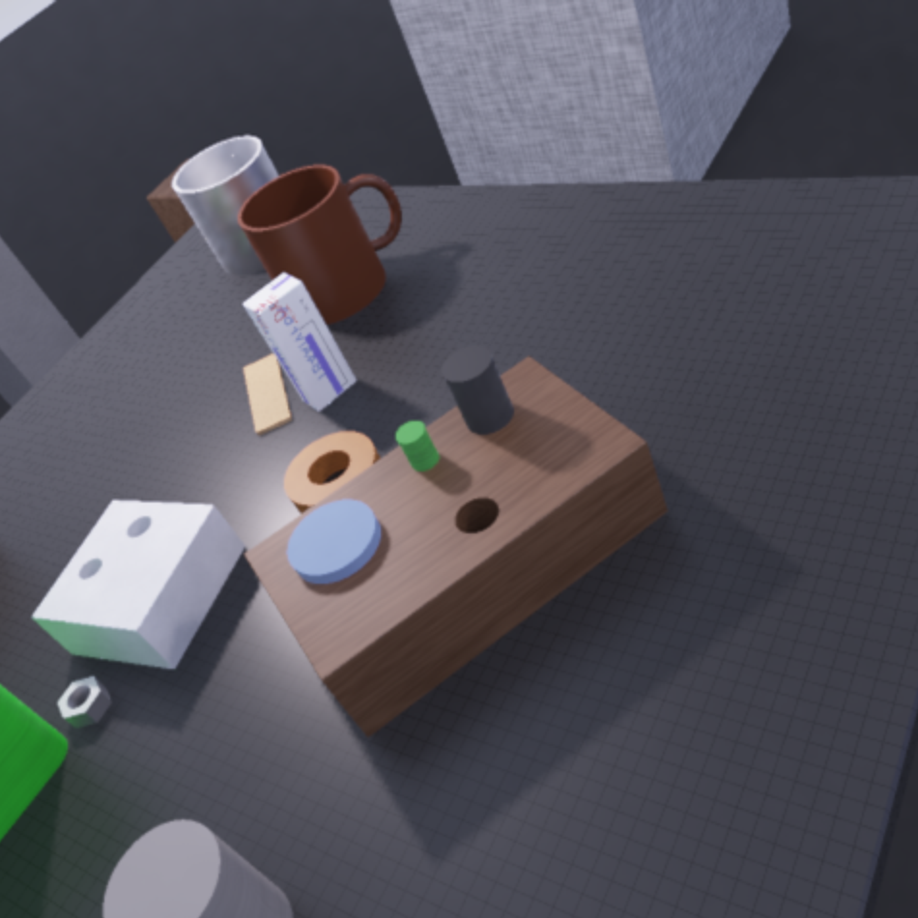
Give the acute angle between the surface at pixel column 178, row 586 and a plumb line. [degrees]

1

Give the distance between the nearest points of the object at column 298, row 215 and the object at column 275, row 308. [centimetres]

7.0

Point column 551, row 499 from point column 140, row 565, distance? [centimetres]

27.8

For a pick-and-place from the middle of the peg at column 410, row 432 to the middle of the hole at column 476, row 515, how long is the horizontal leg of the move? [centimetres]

6.2

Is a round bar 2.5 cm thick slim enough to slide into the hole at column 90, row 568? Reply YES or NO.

NO

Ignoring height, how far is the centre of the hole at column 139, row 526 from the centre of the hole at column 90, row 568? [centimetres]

4.0

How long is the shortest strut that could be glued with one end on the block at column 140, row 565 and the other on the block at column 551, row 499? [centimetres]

6.2

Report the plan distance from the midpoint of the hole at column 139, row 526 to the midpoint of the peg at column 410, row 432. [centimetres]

21.2

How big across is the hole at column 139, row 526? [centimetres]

1.9

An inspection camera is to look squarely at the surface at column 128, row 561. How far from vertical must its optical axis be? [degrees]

0

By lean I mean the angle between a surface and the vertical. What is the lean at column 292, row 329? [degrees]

0

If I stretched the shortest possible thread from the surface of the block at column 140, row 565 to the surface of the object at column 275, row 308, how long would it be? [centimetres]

12.9

